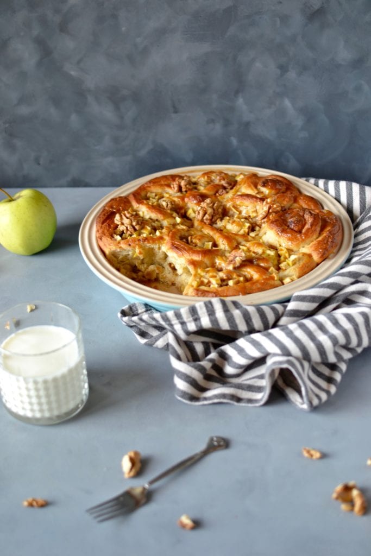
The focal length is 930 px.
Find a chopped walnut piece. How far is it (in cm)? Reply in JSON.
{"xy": [350, 498], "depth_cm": 70.6}
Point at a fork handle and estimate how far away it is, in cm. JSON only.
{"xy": [190, 459], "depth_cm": 74.1}
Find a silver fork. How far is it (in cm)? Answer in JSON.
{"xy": [142, 492], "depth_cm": 71.3}
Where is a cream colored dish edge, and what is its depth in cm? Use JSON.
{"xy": [181, 300], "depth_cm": 87.1}
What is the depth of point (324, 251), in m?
0.93
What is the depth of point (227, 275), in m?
0.90
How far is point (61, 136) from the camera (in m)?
1.16
